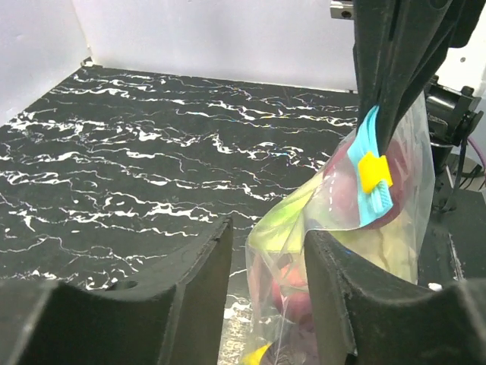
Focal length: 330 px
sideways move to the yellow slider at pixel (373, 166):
Right by 0.041 meters.
